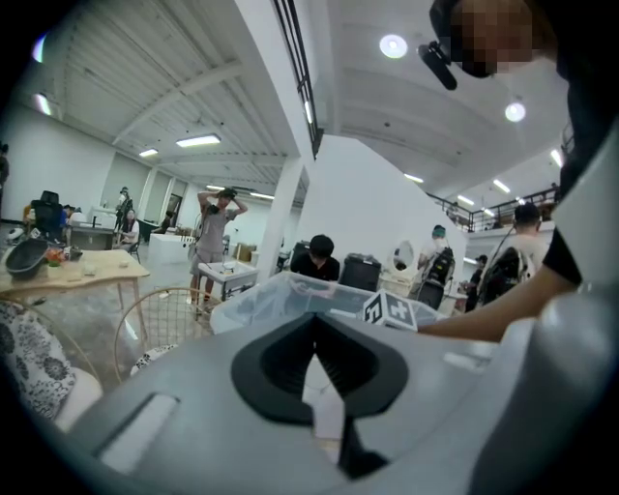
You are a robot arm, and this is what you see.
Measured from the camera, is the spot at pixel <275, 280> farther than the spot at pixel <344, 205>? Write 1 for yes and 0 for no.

0

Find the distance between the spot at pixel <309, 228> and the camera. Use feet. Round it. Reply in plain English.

It's roughly 10ft from the lens.

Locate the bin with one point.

<280, 290>

